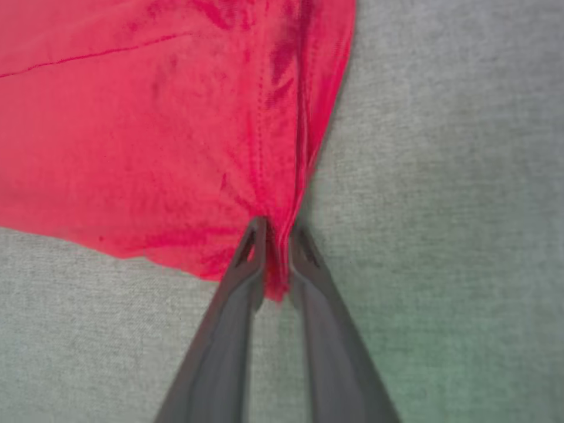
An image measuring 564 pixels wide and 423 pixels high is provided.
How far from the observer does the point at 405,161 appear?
0.09 metres

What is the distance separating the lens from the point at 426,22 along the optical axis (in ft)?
0.30

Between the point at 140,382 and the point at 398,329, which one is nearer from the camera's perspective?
the point at 398,329

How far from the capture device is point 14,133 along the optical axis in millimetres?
132

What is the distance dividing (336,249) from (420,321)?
33 mm

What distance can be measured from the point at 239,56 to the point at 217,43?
0.037ft

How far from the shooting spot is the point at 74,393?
124mm

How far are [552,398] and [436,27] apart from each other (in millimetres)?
117

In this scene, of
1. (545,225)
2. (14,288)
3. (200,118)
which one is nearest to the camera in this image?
(545,225)

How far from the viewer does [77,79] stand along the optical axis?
12.3 cm

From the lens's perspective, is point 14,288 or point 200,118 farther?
point 14,288

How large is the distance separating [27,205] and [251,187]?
11.2 centimetres

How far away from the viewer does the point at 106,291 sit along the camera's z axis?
0.12m

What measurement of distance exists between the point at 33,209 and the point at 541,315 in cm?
19.7

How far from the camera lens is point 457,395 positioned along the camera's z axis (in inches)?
3.41

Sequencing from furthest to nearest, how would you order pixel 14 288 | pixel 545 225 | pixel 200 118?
pixel 14 288, pixel 200 118, pixel 545 225

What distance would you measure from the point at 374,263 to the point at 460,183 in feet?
0.12

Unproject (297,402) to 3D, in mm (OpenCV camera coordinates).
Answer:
(5, 66, 98)

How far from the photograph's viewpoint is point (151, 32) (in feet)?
0.37

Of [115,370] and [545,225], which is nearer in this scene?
[545,225]

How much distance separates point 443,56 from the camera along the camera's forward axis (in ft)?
0.29

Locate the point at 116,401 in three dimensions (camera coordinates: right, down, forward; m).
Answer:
(-0.071, 0.081, 0.118)

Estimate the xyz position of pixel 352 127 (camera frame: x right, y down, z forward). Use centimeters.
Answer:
(2.3, -2.8, 9.5)
